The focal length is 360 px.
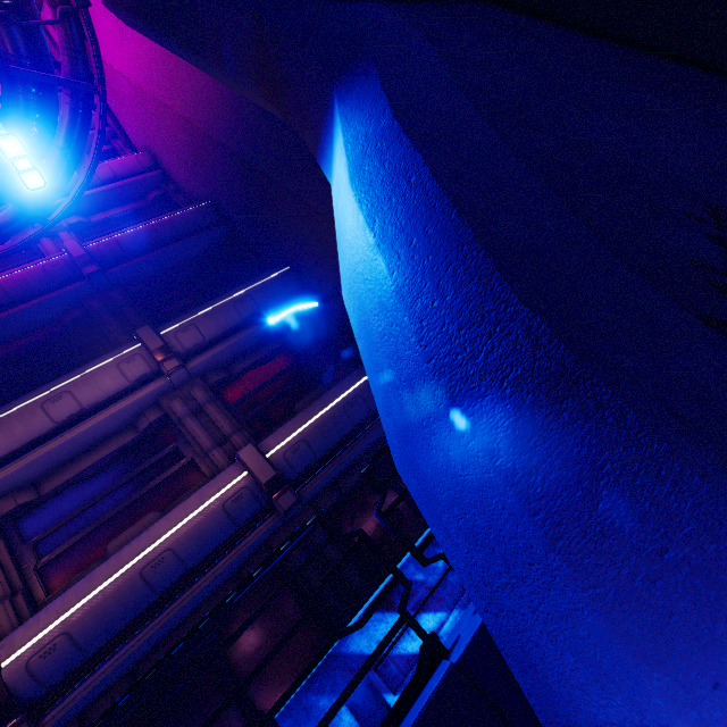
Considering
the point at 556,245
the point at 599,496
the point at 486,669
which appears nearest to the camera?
the point at 599,496

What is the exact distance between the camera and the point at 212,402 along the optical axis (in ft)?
31.8

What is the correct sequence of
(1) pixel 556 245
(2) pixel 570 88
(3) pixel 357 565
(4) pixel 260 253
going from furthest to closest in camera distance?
(4) pixel 260 253
(3) pixel 357 565
(2) pixel 570 88
(1) pixel 556 245

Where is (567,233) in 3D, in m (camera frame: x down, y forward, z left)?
(-0.54, 1.51, -0.85)

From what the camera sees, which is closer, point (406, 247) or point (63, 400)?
point (406, 247)

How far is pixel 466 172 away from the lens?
1735 mm

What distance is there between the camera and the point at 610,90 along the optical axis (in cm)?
374

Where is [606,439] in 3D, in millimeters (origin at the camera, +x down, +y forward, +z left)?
(219, 1054, -703)

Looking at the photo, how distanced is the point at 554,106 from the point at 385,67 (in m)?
1.81

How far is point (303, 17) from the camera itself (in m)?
3.71

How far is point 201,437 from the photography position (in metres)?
9.06

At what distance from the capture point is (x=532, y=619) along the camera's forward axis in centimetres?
131

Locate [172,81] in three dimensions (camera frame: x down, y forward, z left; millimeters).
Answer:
(-9119, 11742, 6183)

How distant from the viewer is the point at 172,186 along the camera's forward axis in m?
15.0

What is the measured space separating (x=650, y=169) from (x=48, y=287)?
14.1 meters

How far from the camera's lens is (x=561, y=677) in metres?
1.26

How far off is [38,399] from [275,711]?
30.9 feet

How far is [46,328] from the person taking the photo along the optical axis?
35.7 feet

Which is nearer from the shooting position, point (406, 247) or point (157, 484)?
point (406, 247)

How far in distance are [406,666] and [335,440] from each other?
6.04 m

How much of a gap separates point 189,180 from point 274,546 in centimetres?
1335

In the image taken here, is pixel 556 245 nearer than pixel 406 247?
Yes

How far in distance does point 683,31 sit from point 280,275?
973 cm
